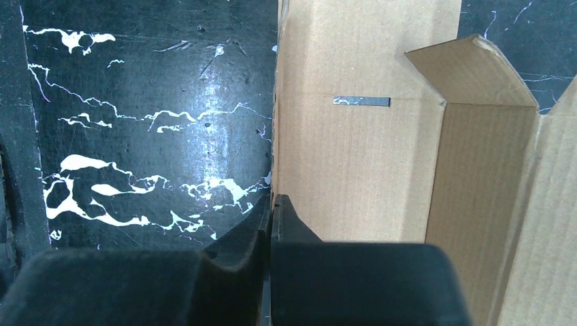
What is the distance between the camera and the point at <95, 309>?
1.1 in
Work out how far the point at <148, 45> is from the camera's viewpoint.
5.8 in
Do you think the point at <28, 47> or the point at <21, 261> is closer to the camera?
The point at <28, 47>
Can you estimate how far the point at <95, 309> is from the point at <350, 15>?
6.1 in
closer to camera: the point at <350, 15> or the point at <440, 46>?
The point at <440, 46>
